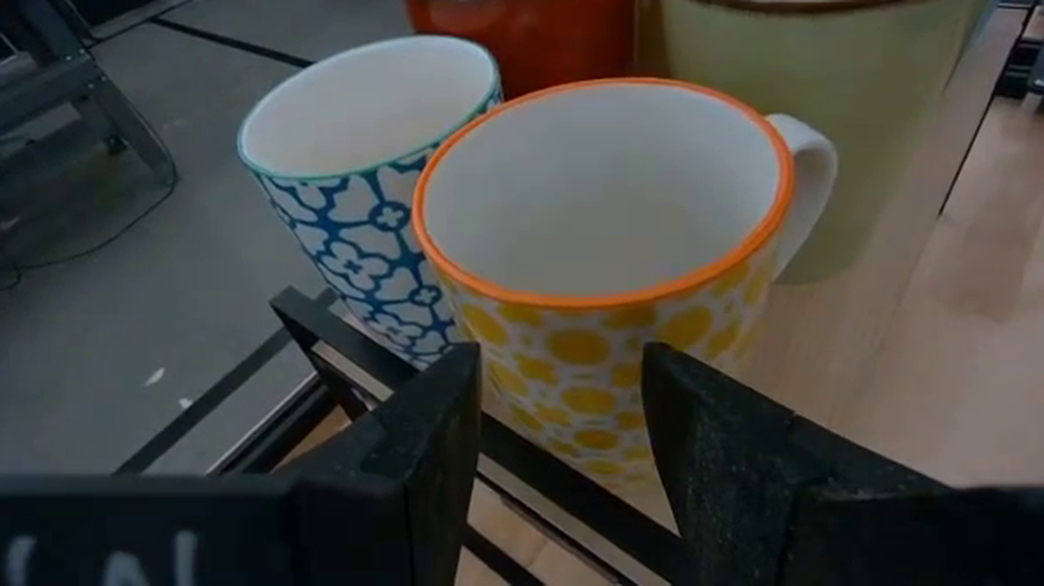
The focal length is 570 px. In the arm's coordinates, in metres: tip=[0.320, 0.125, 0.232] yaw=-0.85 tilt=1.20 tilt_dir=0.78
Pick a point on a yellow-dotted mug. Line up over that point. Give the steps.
Yellow-dotted mug: at (604, 270)
Spot straight below the gripper: (595, 514)
Error right in the image ~ 0.010 m
Error up in the image ~ 0.057 m
Image right, in the arm's axes = (cos(yaw), sin(yaw)) = (cos(-0.85), sin(-0.85)) = (0.660, -0.751)
Image up, in the arm's axes = (-sin(yaw), cos(yaw)) = (0.751, 0.660)
Move = error right * image right + error up * image up = 0.010 * (0.660, -0.751) + 0.057 * (0.751, 0.660) = (0.049, 0.030) m
Goal = tip + move = (0.320, 0.125) + (0.049, 0.030) = (0.369, 0.155) m
Length of the move = sqrt(0.049**2 + 0.030**2) = 0.057 m
Already lined up (within 0.02 m)? 0.057 >= 0.02, so no
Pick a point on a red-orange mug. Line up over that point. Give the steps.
Red-orange mug: at (525, 14)
Spot straight below the gripper: (595, 514)
Error right in the image ~ -0.004 m
Error up in the image ~ 0.127 m
Image right, in the arm's axes = (cos(yaw), sin(yaw)) = (cos(-0.85), sin(-0.85)) = (0.660, -0.751)
Image up, in the arm's axes = (-sin(yaw), cos(yaw)) = (0.751, 0.660)
Move = error right * image right + error up * image up = -0.004 * (0.660, -0.751) + 0.127 * (0.751, 0.660) = (0.093, 0.087) m
Goal = tip + move = (0.320, 0.125) + (0.093, 0.087) = (0.413, 0.212) m
Length of the move = sqrt(0.093**2 + 0.087**2) = 0.127 m
Already lined up (within 0.02 m)? 0.127 >= 0.02, so no
